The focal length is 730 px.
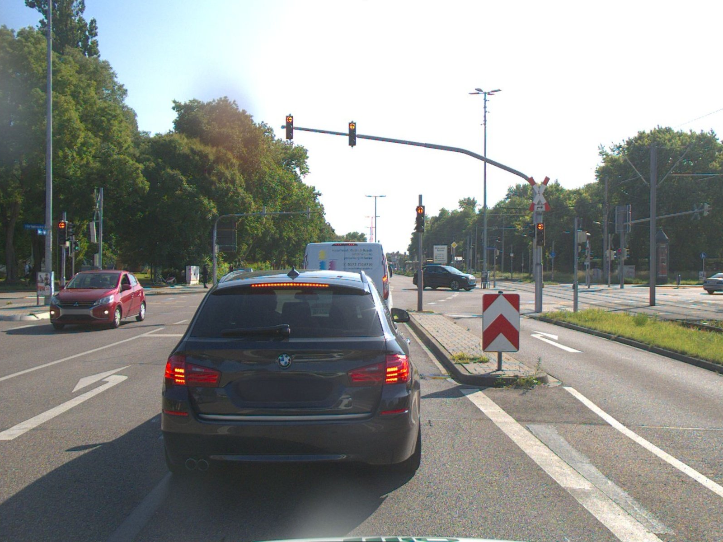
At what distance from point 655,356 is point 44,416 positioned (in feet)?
33.6

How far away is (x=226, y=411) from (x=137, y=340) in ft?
39.4

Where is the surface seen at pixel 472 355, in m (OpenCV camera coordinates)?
(1.74, 1.26, 11.41)

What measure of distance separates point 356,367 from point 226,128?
60337mm

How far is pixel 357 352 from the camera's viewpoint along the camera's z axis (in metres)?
4.49

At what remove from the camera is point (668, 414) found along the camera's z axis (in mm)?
7923

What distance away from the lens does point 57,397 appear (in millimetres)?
8762

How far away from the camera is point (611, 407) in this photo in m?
8.22

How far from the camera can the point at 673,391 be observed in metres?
9.21

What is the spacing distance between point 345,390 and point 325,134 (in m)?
23.2

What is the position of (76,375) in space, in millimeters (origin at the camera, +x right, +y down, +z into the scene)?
(-4126, 1439, 10574)

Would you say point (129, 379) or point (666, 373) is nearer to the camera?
point (129, 379)

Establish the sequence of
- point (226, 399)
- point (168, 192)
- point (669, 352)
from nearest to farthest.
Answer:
1. point (226, 399)
2. point (669, 352)
3. point (168, 192)

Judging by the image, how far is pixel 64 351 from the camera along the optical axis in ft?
45.4

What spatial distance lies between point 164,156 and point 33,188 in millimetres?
10348

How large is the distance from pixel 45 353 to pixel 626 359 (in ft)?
34.1

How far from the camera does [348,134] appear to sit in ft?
88.1

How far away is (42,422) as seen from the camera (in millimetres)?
7343

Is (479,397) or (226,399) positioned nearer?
(226,399)

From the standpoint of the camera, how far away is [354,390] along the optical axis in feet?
14.2

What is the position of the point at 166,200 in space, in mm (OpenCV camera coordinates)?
(-17599, -6059, 65981)

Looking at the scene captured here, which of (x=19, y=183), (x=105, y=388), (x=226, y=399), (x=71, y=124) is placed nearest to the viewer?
(x=226, y=399)

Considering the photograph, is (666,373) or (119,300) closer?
(666,373)
